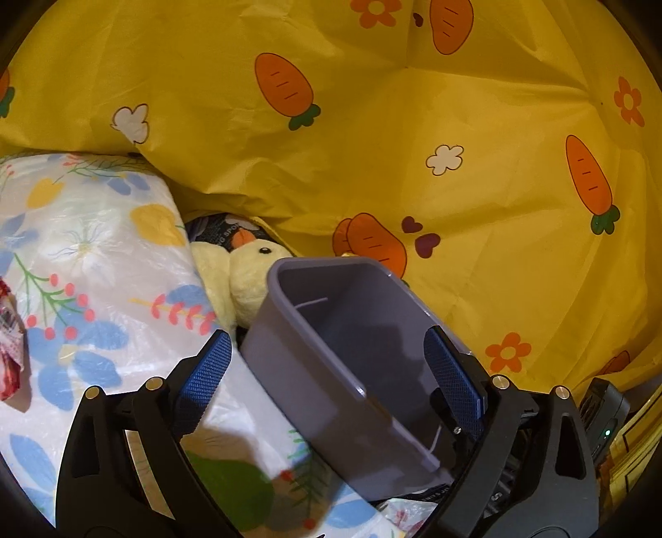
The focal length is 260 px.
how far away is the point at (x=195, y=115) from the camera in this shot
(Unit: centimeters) 29.2 cm, roughly.
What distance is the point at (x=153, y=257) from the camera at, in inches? 8.3 in or so.
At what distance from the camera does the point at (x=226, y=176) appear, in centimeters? It's roughly 40.9 cm from the lens.
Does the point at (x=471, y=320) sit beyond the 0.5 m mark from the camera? Nope.
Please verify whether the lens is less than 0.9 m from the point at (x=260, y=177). Yep.
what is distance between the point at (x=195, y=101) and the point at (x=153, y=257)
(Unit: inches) Looks like 9.5 in.
